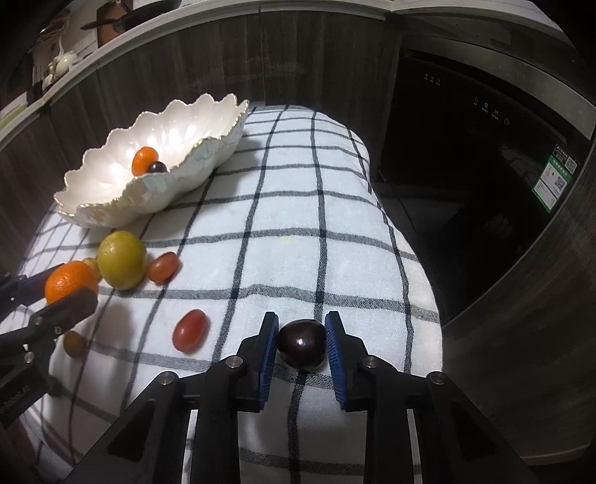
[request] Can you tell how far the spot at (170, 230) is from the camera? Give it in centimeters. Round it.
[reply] approximately 20cm
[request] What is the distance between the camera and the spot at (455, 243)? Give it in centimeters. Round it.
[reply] approximately 41cm
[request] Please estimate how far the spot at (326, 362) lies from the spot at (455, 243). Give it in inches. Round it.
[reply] approximately 17in
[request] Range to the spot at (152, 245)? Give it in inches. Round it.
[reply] approximately 7in
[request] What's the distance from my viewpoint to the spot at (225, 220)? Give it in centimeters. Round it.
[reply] approximately 20cm
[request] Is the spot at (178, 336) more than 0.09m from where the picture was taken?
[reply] yes
